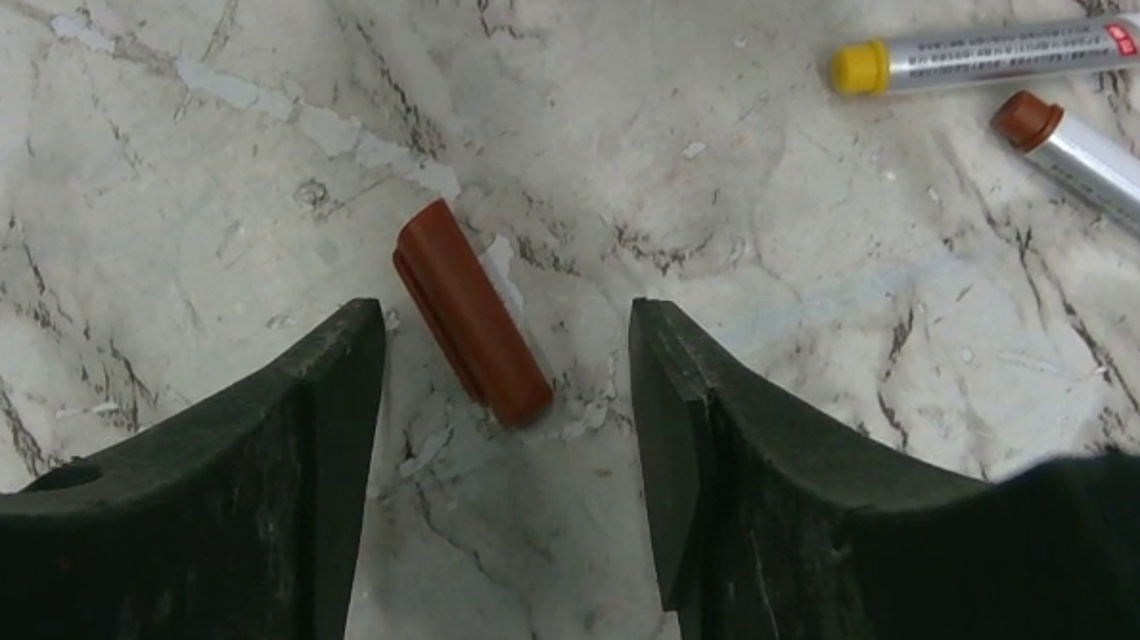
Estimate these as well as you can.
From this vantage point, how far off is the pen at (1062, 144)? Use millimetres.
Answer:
152 millimetres
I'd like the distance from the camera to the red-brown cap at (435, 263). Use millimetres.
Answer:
152 millimetres
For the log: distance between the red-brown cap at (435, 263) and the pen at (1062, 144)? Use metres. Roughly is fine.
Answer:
0.12 metres
